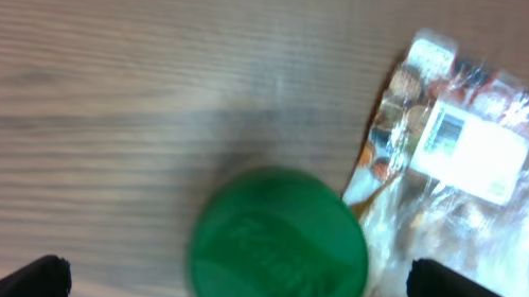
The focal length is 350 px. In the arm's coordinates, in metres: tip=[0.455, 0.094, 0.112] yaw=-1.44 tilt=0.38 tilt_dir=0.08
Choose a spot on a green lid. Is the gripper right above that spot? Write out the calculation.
Green lid: at (279, 256)
Where the gripper would land: (245, 242)
Gap right in the image ≈ 0.012 m
Gap up in the image ≈ -0.005 m
Image right, in the arm's axes = (cos(yaw), sin(yaw)) = (cos(-1.44), sin(-1.44)) = (0.130, -0.991)
Image up, in the arm's axes = (-sin(yaw), cos(yaw)) = (0.991, 0.130)
Move = gap right · image right + gap up · image up = 0.012 · (0.130, -0.991) + (-0.005) · (0.991, 0.130) = (-0.003, -0.013) m
Goal = tip + move = (0.455, 0.094) + (-0.003, -0.013) = (0.452, 0.081) m
Length of the move = √((-0.003)² + (-0.013)²) = 0.013 m
Lined up (within 0.02 m)? 0.013 < 0.02, so yes
